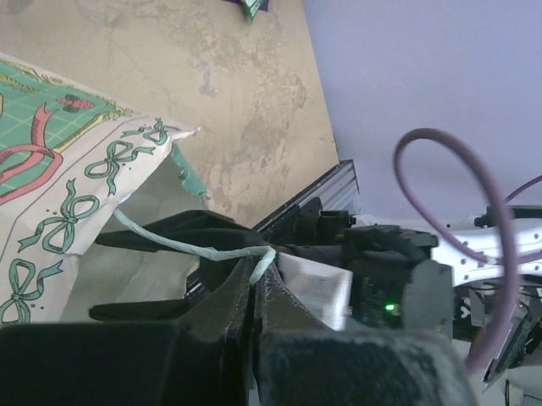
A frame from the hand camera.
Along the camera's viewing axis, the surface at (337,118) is 33.4 inches out.
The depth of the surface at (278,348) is 1.2 inches.
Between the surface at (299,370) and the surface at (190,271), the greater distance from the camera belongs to the surface at (190,271).
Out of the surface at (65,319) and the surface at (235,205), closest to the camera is the surface at (65,319).
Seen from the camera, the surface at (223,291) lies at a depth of 3.9 inches.
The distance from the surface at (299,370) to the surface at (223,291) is 2.8 inches.
